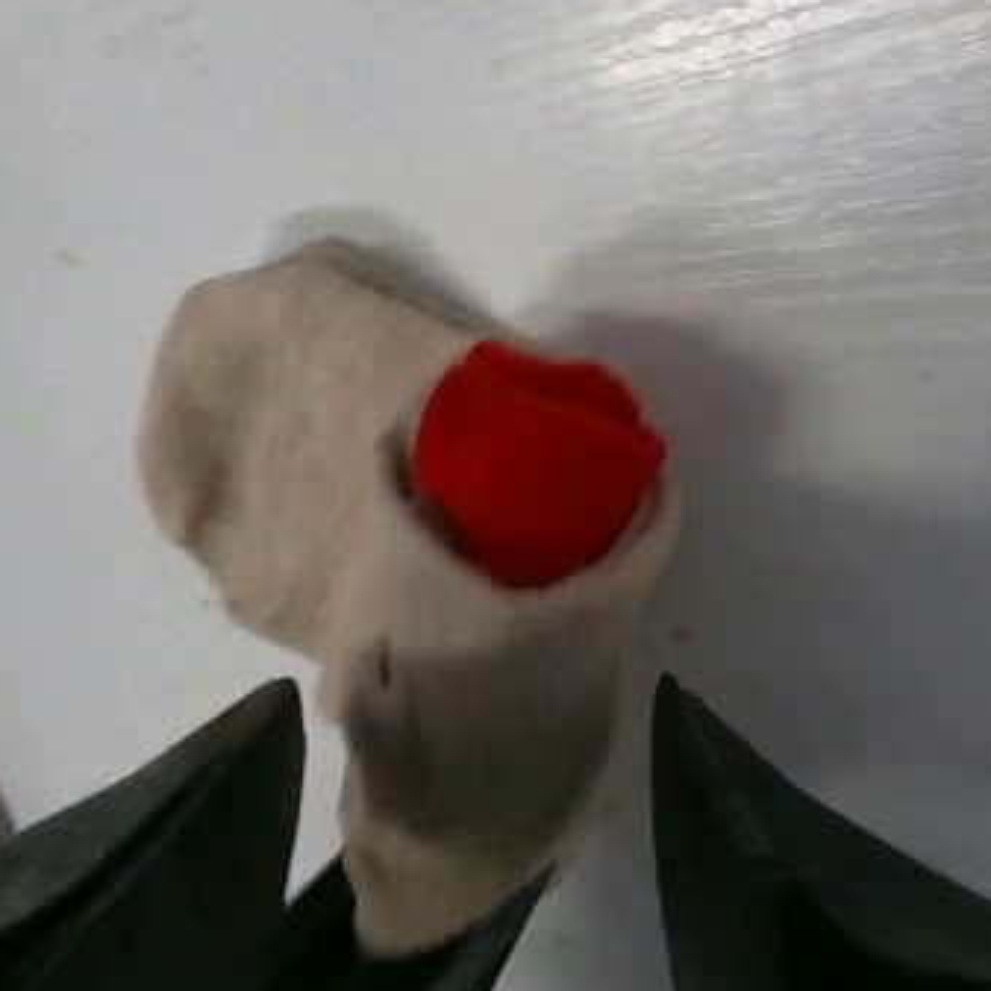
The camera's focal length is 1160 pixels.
What's the depth to the beige sock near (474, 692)?
Estimated at 13.9 cm.
how far forward along the tool axis is the red fabric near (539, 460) relative to the finger tips
Something like 1.2 cm.
sideways move needed to align with the red fabric?
That's 0.8 cm right.
